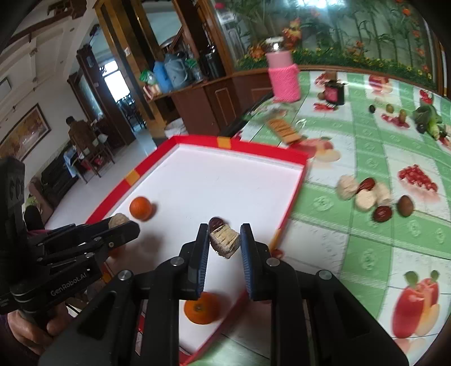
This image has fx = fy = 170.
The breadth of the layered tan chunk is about 2.1 cm.
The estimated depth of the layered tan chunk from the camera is 10.9 cm.
